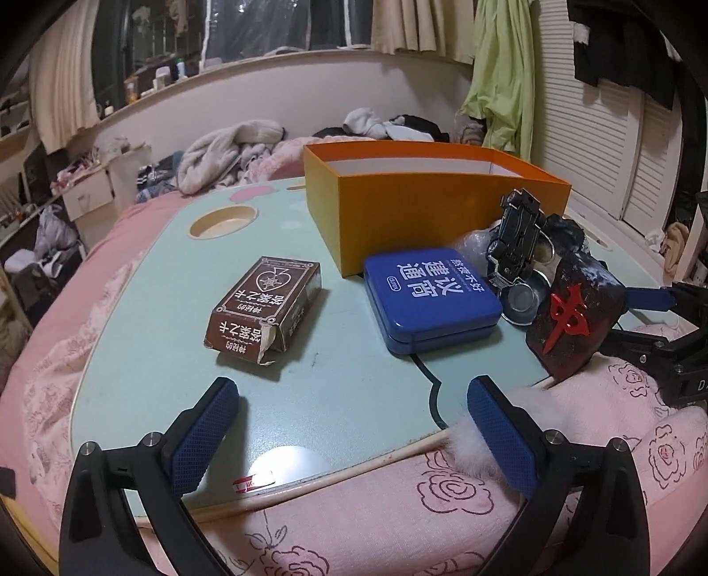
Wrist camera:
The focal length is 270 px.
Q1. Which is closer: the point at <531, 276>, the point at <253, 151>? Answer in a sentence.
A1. The point at <531, 276> sits closer.

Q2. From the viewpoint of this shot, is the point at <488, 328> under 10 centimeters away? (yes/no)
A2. no

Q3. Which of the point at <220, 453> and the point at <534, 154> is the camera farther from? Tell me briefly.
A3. The point at <534, 154>.

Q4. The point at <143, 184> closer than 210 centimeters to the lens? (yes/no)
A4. yes

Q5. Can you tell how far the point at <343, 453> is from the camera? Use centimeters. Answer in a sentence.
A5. It's 9.7 centimeters away.

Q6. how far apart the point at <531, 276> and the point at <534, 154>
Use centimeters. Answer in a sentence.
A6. I get 113.3 centimeters.

